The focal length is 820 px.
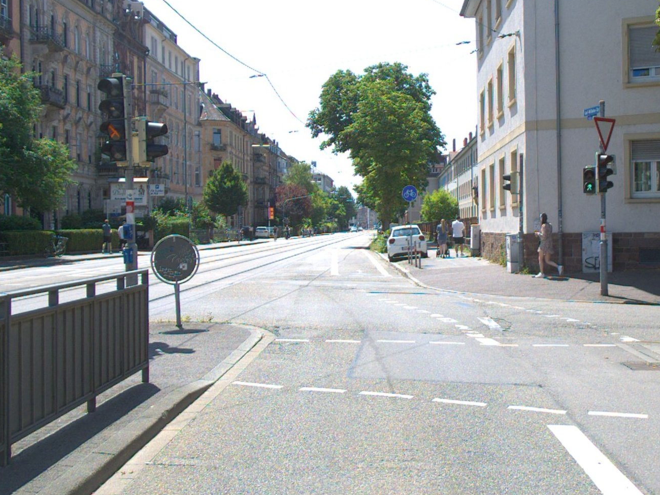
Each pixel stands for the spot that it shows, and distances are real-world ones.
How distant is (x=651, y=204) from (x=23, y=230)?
3664 cm

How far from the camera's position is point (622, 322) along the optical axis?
12.8 metres

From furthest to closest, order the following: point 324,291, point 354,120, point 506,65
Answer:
point 354,120 → point 506,65 → point 324,291

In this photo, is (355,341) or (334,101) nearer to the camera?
(355,341)

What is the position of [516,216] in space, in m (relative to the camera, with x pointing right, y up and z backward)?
(5.79, 0.91, -25.14)

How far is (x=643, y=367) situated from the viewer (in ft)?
30.1

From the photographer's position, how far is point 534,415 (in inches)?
268

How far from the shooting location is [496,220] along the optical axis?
96.6ft

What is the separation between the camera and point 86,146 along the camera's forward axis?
6189 cm

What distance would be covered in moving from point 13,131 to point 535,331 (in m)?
31.4

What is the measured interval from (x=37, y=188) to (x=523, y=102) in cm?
2319

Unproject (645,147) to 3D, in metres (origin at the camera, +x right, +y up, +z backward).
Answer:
(8.61, 2.60, -21.78)

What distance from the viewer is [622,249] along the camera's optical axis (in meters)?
21.9

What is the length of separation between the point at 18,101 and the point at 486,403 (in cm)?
3618

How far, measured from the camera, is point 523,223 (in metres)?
23.2

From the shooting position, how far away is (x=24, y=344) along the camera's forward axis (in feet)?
17.0

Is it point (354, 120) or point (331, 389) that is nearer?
point (331, 389)

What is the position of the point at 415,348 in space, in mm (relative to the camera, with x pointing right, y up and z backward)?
(1083, -1214, -10373)

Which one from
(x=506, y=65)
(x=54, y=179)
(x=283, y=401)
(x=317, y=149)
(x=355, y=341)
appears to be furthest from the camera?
(x=317, y=149)

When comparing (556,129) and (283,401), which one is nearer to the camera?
(283,401)

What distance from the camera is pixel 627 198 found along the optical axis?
21.8 meters

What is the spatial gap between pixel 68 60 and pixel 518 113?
42.8m

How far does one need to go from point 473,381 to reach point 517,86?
17216 millimetres
